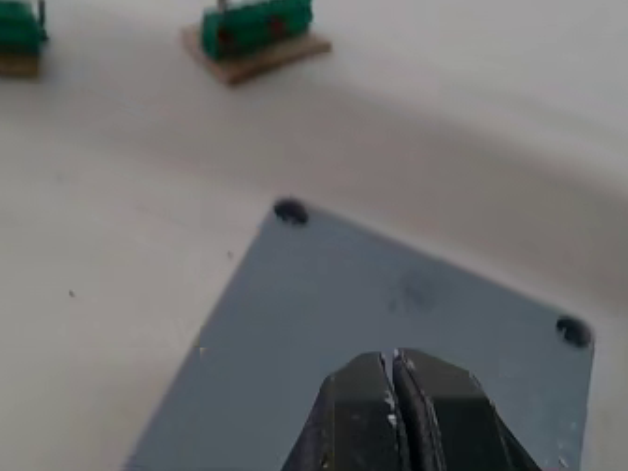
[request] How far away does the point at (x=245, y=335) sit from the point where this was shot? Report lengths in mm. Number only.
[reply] 131
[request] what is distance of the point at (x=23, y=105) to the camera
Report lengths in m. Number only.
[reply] 0.237
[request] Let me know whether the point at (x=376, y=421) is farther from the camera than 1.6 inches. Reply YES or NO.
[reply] YES
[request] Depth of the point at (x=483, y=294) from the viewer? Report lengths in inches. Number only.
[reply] 6.0
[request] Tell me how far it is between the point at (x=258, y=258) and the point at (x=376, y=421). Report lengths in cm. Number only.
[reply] 7.5
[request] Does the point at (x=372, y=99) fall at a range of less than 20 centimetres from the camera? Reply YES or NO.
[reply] NO
